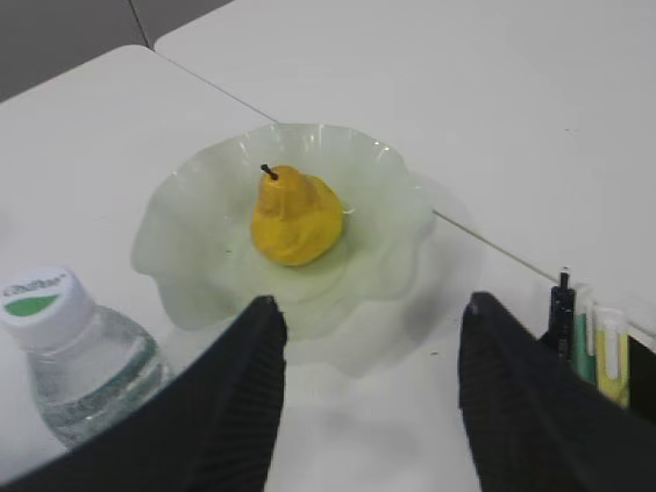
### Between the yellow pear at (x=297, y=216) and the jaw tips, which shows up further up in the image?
The yellow pear at (x=297, y=216).

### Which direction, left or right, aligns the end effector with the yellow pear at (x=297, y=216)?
Left.

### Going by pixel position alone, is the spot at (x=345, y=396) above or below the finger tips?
Below.

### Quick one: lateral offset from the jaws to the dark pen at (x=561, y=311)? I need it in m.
0.096 m right.

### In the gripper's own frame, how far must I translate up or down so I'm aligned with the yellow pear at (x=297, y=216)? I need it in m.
0.119 m down.

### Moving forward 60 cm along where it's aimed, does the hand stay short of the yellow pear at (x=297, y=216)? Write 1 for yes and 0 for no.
0

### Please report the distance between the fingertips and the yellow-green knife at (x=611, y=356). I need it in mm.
210 mm.

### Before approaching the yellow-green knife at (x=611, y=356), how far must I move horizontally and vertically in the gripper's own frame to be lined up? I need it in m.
0.122 m right and 0.119 m down.

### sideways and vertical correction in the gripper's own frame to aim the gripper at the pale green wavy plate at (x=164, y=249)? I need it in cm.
15.0 cm left and 14.7 cm down.

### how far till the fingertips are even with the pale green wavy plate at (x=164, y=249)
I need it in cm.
28.1 cm.

